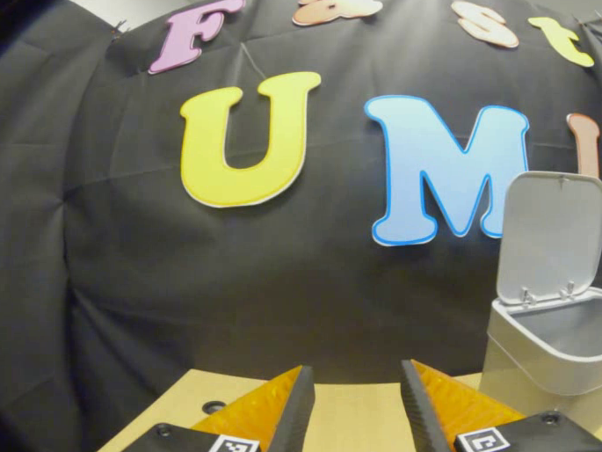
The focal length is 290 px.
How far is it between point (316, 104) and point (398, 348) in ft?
2.07

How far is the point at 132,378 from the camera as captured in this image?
66.6 centimetres

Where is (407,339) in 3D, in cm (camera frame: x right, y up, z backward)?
(21.7, -27.2, -51.4)

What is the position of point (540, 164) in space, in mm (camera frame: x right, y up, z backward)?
(546, 181, -466)

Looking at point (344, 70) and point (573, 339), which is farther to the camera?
point (344, 70)

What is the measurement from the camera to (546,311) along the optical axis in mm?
301

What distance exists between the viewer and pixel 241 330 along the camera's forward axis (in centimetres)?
58.7

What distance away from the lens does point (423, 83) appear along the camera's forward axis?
52.8cm

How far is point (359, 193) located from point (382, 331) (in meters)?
0.33

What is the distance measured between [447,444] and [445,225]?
51.6 centimetres

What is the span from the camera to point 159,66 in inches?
26.16

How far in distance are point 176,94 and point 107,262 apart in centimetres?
54.6

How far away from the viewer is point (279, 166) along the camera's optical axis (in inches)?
22.45

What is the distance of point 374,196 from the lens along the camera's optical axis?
0.54 metres

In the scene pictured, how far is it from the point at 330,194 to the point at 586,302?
1.848 ft

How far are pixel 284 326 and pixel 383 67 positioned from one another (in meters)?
0.71

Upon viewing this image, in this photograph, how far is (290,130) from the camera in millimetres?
570

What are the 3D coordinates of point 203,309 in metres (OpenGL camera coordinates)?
(-0.233, -0.213, -0.601)

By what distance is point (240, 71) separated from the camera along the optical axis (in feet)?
2.00

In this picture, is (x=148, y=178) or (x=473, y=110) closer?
(x=473, y=110)
